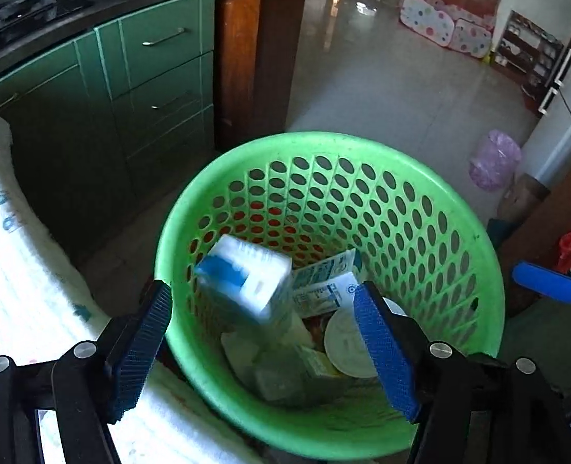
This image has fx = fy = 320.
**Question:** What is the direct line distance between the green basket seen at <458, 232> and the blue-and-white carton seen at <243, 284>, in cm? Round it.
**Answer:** 20 centimeters

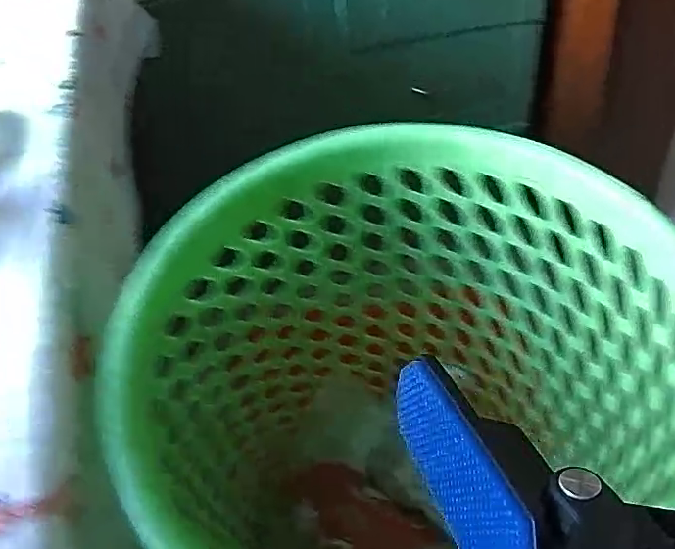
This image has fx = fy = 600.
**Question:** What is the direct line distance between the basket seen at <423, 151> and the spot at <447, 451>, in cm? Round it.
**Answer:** 25 centimeters

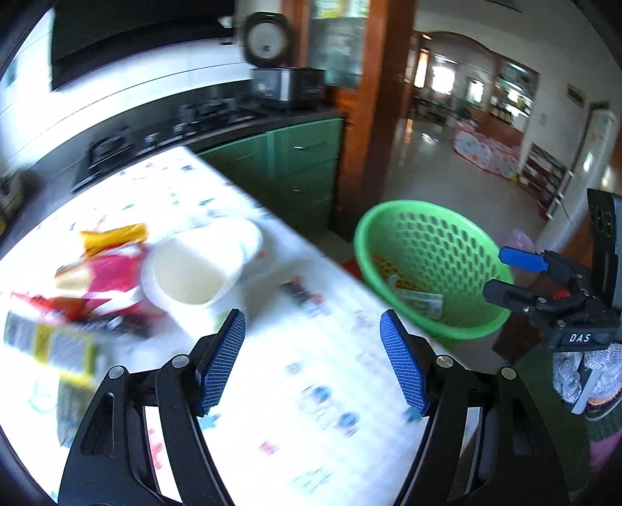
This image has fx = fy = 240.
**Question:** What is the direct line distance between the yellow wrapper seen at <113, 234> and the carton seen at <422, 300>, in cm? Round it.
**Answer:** 50 centimeters

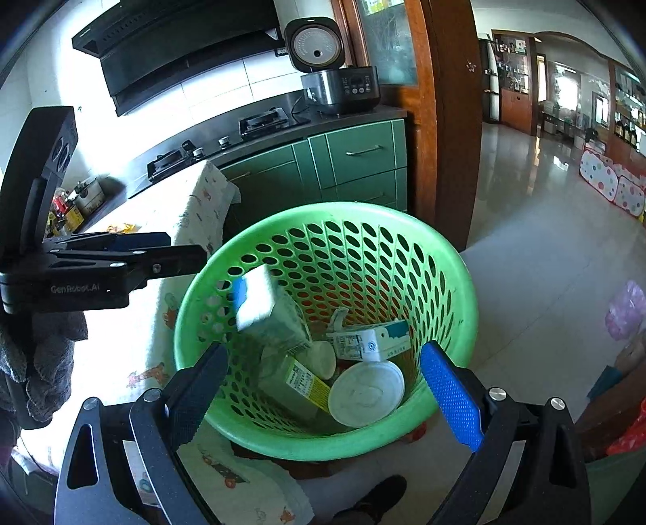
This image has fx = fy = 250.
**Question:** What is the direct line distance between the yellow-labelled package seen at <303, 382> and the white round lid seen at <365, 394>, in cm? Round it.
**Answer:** 7 centimeters

